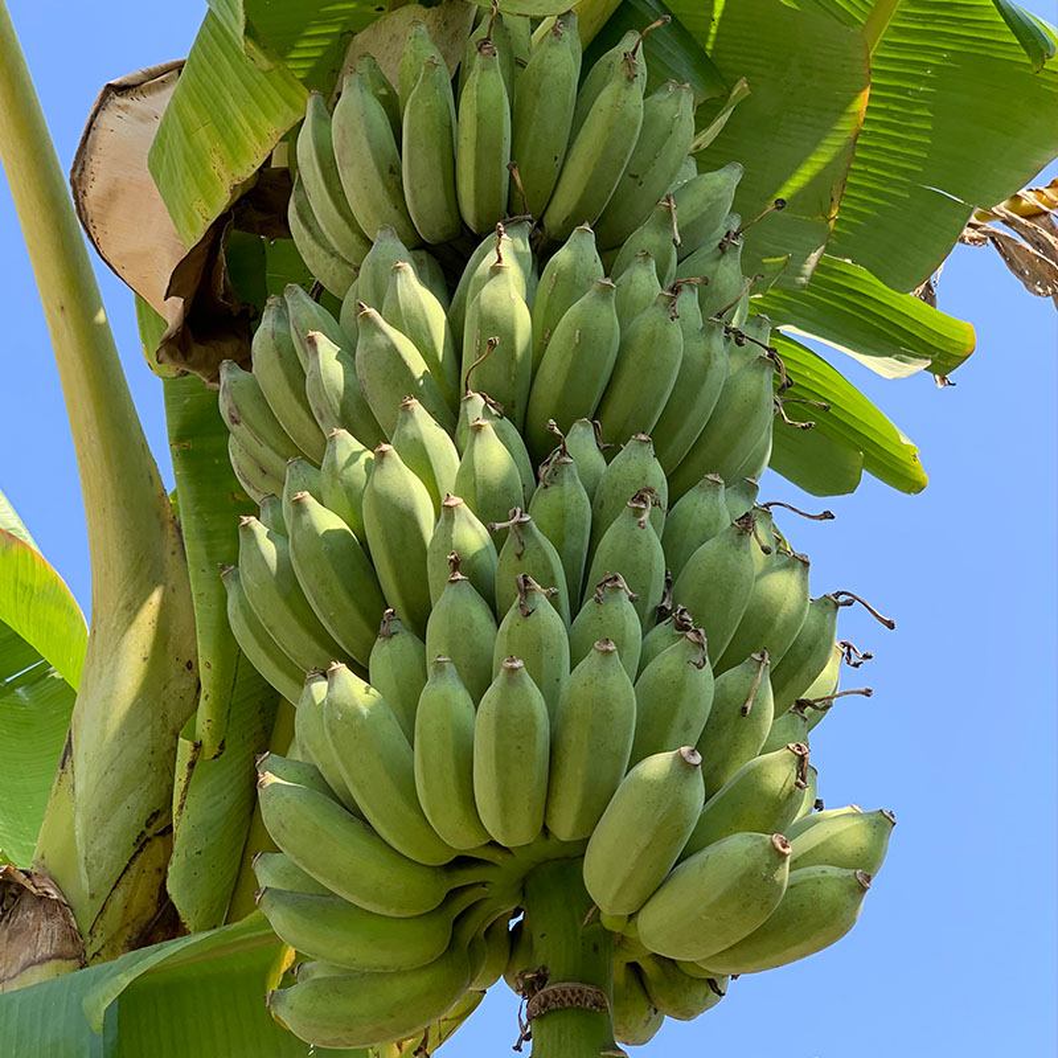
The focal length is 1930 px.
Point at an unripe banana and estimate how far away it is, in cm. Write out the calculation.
Position in the image: (378, 767)
Endpoints: (331, 667), (426, 862)
Size in the image = √((426 - 331)² + (862 - 667)²) = 217 px
Real size ≈ 10.8 cm
Distance from the camera = focal length × real size / size in the image = 1930 × 10.8 / 217 = 96.1 cm
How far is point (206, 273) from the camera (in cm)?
131.7
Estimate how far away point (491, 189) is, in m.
1.182
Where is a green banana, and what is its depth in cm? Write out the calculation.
Position in the image: (545, 119)
Endpoints: (527, 212), (569, 11)
Size in the image = √((569 - 527)² + (212 - 11)²) = 205 px
Real size ≈ 12.8 cm
Distance from the camera = focal length × real size / size in the image = 1930 × 12.8 / 205 = 120.5 cm
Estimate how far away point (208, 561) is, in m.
1.346
